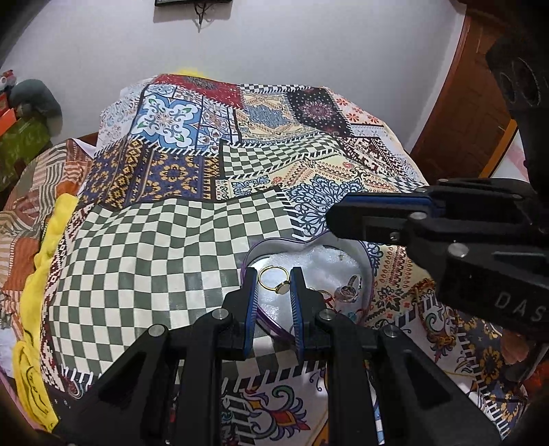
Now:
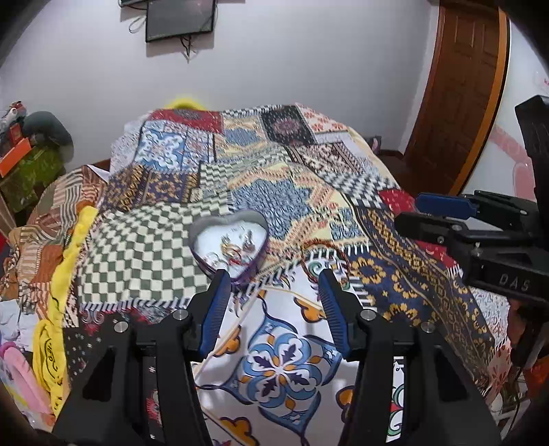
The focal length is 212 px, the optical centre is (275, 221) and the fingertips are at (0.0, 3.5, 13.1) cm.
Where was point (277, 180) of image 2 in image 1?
[341, 181]
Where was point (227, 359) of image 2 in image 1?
out of view
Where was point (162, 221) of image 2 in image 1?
[177, 233]
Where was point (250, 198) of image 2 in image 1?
[318, 205]
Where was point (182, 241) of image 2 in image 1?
[220, 275]
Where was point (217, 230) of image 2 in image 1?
[288, 262]
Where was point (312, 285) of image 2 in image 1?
[431, 346]
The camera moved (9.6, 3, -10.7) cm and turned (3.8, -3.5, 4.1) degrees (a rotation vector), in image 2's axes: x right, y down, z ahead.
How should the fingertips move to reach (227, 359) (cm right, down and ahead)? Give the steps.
Match in image 1: out of view, so can't triangulate
Depth by eye ≈ 16.6 cm
Right of the camera ≈ -4.5 cm
Down from the camera ≈ 13.1 cm
From the fingertips = (right, down, depth) - fingertips = (-4.5, 13.1, 16.6) - (0.0, 3.5, 13.1) = (-4.5, 9.6, 3.5) cm
Between the fingers? no
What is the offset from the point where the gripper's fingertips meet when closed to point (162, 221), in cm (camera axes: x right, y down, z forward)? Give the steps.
Match in image 1: (177, 233)
Lens distortion: significant, but it mostly cancels in the depth
Without the rotation = (177, 233) rotated by (-3.8, 3.5, -4.1) degrees = (193, 253)
Disparity in y = 253 - 221 = 32 px
Pixels from centre = 253 - 221 = 32 px
Depth = (focal length * move down - pixels from centre * move ahead) / disparity = (212 * 3 - 32 * (-10.7)) / 32 = (636 - (-342.4)) / 32 = 978.4 / 32 = 30.6 cm
Right of the camera ≈ -18.2 cm
Down from the camera ≈ 0.0 cm
From the fingertips = (right, down, depth) - fingertips = (-18.2, 0.0, 30.6) - (0.0, 3.5, 13.1) = (-18.2, -3.5, 17.5) cm
Between the fingers? no
